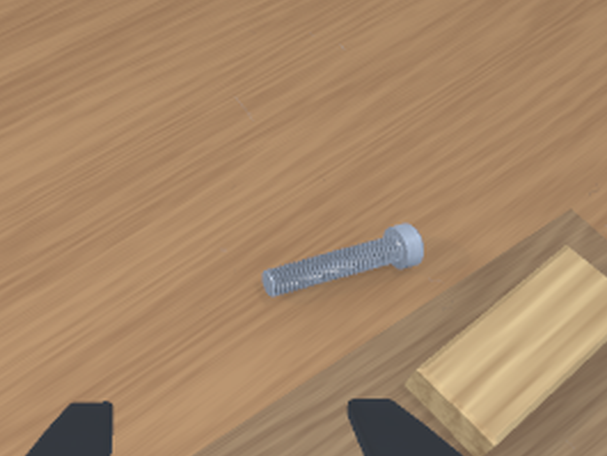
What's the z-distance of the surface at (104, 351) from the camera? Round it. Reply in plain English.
That's 8 inches.
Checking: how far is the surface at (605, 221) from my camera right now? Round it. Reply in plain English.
The camera is 10 inches from the surface at (605, 221).
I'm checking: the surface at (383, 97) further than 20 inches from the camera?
no
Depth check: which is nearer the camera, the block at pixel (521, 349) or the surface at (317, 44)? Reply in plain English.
the block at pixel (521, 349)
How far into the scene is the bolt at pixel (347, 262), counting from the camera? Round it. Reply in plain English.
The bolt at pixel (347, 262) sits about 9 inches away.
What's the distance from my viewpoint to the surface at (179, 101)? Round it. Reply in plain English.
The camera is 10 inches from the surface at (179, 101).
